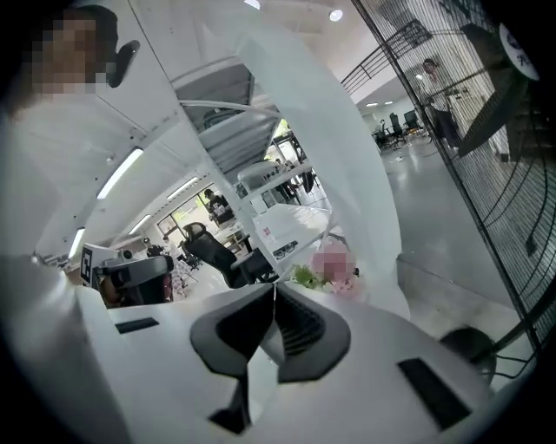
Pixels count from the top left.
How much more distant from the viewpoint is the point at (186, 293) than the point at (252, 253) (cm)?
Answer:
about 155 cm
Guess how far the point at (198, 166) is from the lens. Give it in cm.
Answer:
about 347 cm
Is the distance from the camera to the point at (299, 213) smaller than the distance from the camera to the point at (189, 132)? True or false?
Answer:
false
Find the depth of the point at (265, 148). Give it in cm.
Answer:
about 143 cm
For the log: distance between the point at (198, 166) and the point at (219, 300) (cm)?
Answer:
about 449 cm
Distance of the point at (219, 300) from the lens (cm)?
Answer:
about 6 cm
